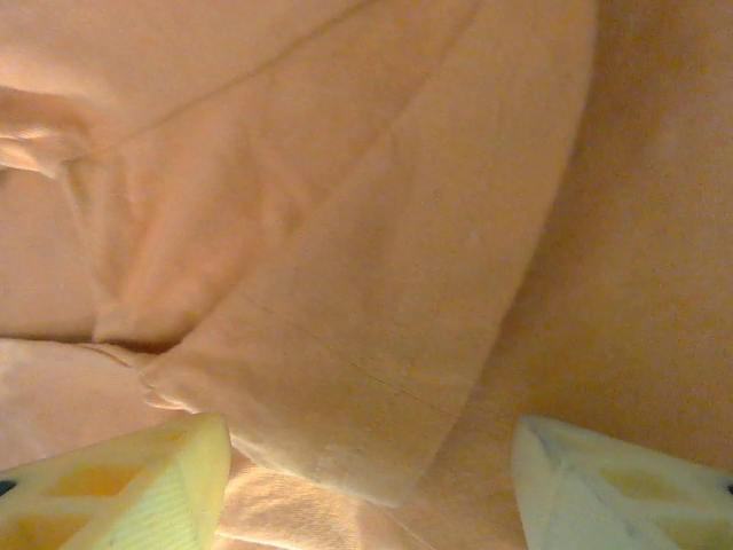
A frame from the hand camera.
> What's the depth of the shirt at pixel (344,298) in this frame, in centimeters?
10.9
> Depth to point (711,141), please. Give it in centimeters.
7.9
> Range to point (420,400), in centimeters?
10.9
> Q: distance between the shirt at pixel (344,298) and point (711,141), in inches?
3.1
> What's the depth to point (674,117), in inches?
3.1
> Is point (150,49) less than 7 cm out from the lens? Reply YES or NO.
NO
